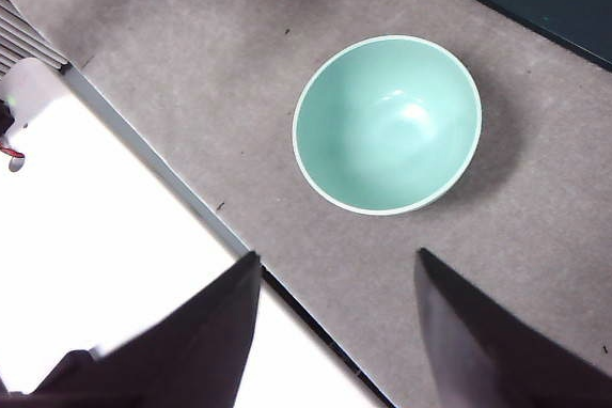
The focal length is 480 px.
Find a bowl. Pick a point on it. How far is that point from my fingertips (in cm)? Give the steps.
Where the fingertips would meet: at (339, 265), depth ~ 12.3 cm
Bowl: at (387, 129), depth ~ 35.7 cm
Ahead = object depth - fingertip depth = 35.7 - 12.3 = 23.4 cm
Right of the fingertips ~ 3.7 cm
Down from the fingertips ~ -4.5 cm
Total distance = sqrt(ahead**2 + right**2 + down**2) = sqrt(23.4**2 + 3.7**2 + (-4.5)**2) = 24.1 cm
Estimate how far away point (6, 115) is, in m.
0.479
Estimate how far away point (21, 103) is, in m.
0.488
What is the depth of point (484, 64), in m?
0.351
